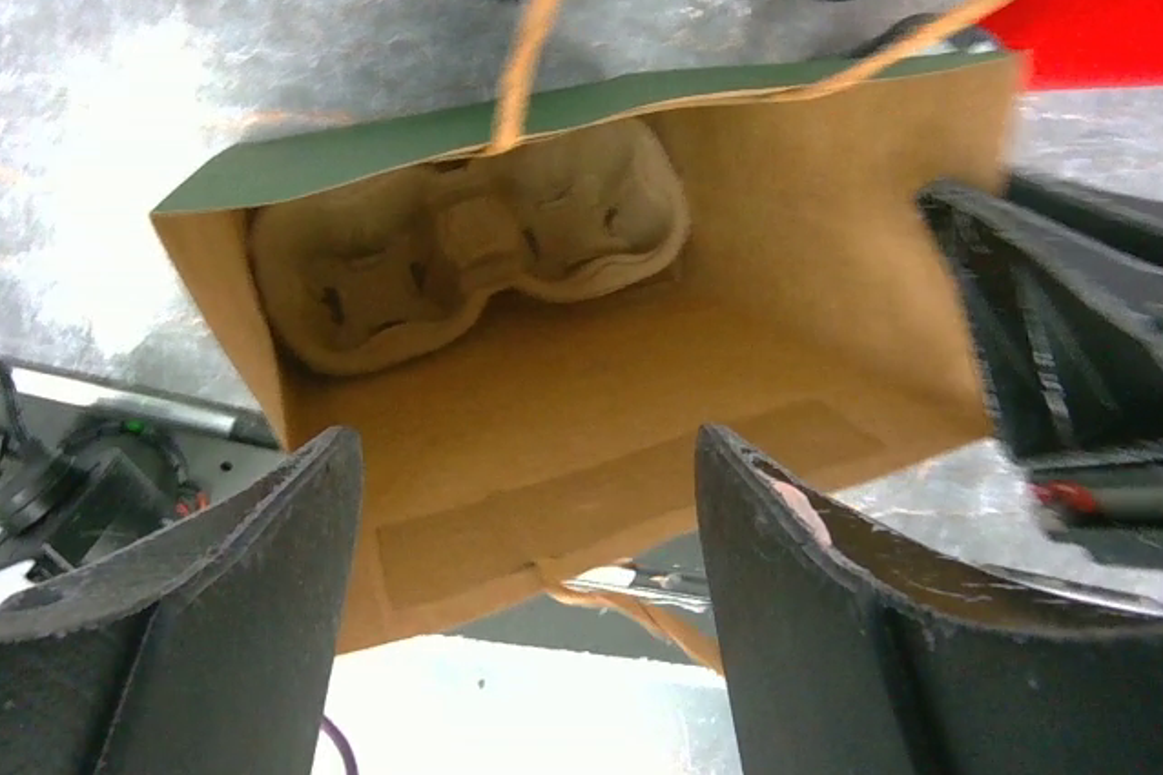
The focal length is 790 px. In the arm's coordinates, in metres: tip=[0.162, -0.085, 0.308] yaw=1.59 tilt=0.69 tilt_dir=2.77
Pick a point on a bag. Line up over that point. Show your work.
Bag: at (788, 336)
Going straight down, the gripper lands at: (366, 255)
Offset right in the picture ≈ 0.160 m
Offset up in the picture ≈ -0.024 m
Picture right, in the arm's axes = (cos(yaw), sin(yaw)) = (cos(1.59), sin(1.59)) = (-0.019, 1.000)
Picture up, in the arm's axes = (-sin(yaw), cos(yaw)) = (-1.000, -0.019)
Move = offset right × picture right + offset up × picture up = 0.160 × (-0.019, 1.000) + (-0.024) × (-1.000, -0.019) = (0.021, 0.160) m
Goal = tip + move = (0.162, -0.085) + (0.021, 0.160) = (0.183, 0.075) m
Distance to move = √(0.021² + 0.160²) = 0.161 m
Lined up before the move (within 0.02 m)? 0.161 ≥ 0.02, so no
